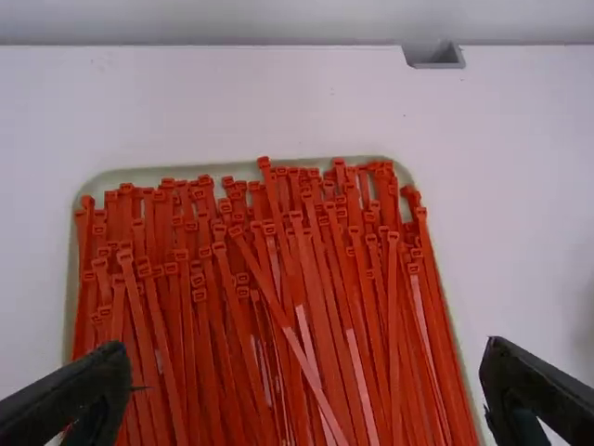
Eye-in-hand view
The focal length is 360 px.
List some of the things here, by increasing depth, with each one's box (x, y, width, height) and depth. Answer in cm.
1. red cable tie: [302, 193, 66, 252], 23.0 cm
2. red cable tie: [110, 273, 15, 68], 23.5 cm
3. red cable tie: [116, 249, 54, 196], 23.5 cm
4. red cable tie: [136, 256, 52, 189], 23.8 cm
5. red cable tie: [173, 248, 27, 191], 24.4 cm
6. red cable tie: [348, 226, 43, 194], 25.2 cm
7. red cable tie: [132, 218, 14, 38], 25.7 cm
8. red cable tie: [104, 190, 18, 50], 25.8 cm
9. red cable tie: [118, 183, 17, 55], 26.2 cm
10. red cable tie: [142, 188, 16, 75], 26.6 cm
11. red cable tie: [365, 233, 23, 106], 27.6 cm
12. red cable tie: [356, 165, 14, 44], 30.5 cm

